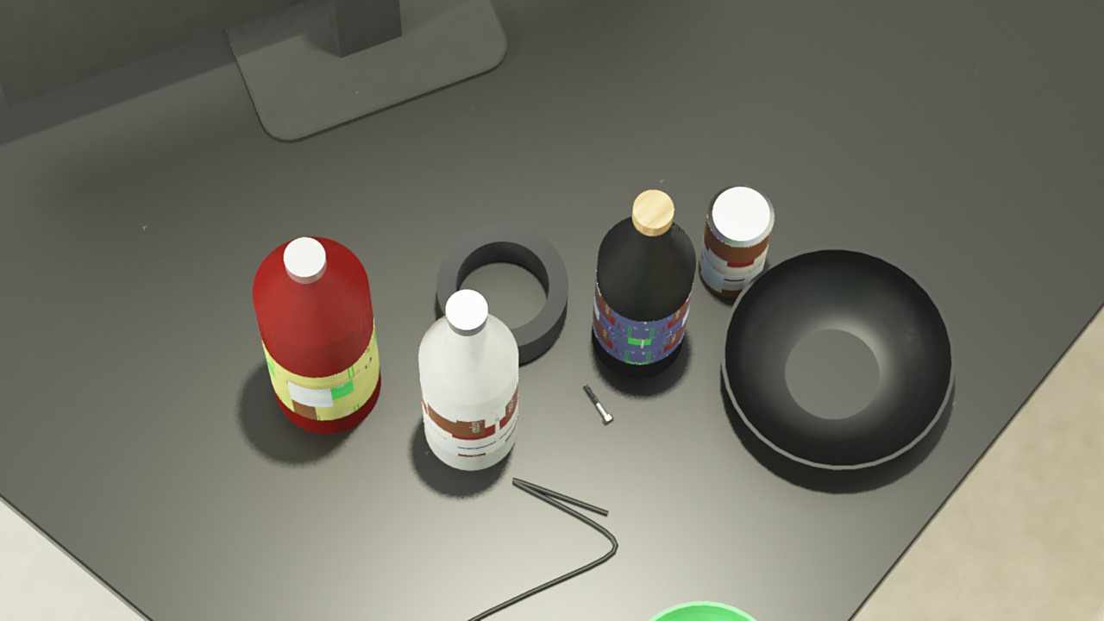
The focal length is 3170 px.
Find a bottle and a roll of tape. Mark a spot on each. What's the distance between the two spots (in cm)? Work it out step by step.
Bottle: pixel (642, 290), depth ≈ 240.8 cm
Roll of tape: pixel (519, 252), depth ≈ 260.2 cm
Difference in the image plane ≈ 10.1 cm
Depth difference = 260.2 - 240.8 = 19.4 cm
Distance = sqrt(difference in the image plane^2 + depth difference^2) = sqrt(10.1^2 + 19.4^2) = 21.9 cm
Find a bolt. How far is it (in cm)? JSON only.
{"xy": [599, 405], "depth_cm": 258.5}
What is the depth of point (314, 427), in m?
2.566
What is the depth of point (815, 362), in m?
2.602
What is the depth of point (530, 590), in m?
2.538
